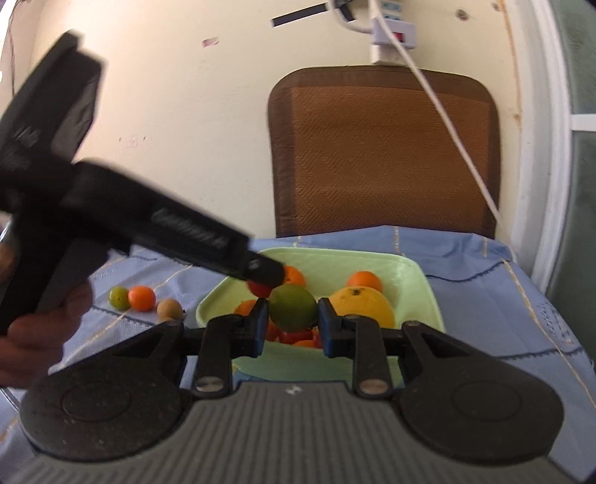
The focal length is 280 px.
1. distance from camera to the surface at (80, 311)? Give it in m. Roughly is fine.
About 0.11 meters
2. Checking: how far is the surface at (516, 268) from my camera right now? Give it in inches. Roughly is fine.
About 11 inches
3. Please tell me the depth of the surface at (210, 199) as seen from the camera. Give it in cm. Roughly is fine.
About 50 centimeters
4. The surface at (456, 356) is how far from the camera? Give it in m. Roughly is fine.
About 0.07 meters
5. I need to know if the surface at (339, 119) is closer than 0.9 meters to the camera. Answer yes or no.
Yes
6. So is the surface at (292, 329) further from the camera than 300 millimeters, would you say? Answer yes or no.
No
